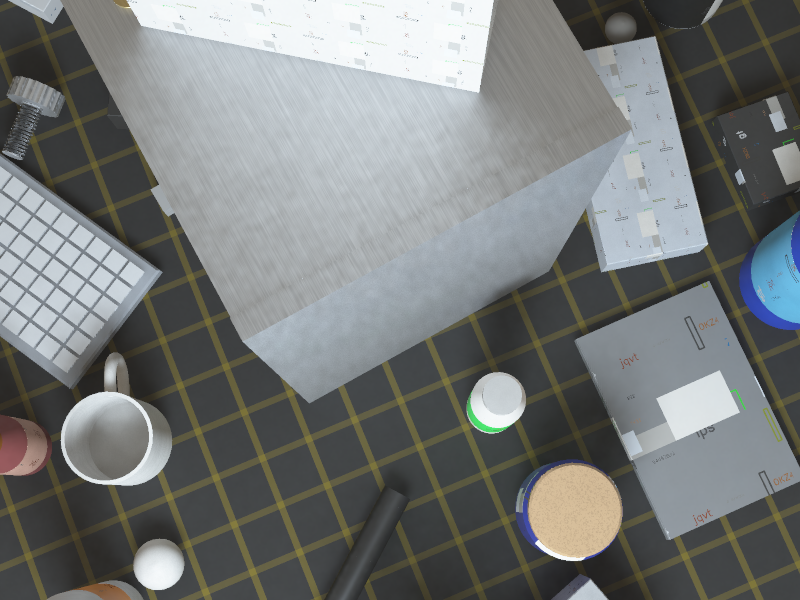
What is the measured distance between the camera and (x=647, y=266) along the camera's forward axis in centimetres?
111.5

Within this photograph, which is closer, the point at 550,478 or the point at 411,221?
the point at 411,221

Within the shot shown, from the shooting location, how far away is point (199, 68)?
2.290 feet

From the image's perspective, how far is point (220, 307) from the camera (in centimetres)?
111.4

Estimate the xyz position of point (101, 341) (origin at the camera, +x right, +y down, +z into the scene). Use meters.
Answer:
(-0.263, 0.037, 1.096)

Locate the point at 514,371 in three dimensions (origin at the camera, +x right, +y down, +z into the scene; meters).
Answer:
(0.101, 0.063, 1.102)

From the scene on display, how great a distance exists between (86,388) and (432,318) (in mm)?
328

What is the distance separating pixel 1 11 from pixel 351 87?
23.57 inches

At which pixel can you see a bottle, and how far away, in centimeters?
(496, 402), 95.6 centimeters

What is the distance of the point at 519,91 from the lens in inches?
27.31

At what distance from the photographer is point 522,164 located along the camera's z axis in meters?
0.686

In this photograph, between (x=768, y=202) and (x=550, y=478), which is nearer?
(x=550, y=478)

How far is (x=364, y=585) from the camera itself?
1.059 metres

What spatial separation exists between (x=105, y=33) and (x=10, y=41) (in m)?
0.503

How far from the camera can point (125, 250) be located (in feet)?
3.638

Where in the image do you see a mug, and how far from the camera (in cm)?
(116, 433), 109.3 cm

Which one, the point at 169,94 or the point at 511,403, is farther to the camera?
the point at 511,403

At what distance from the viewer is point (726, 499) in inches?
42.14

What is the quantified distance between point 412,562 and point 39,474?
0.336 meters
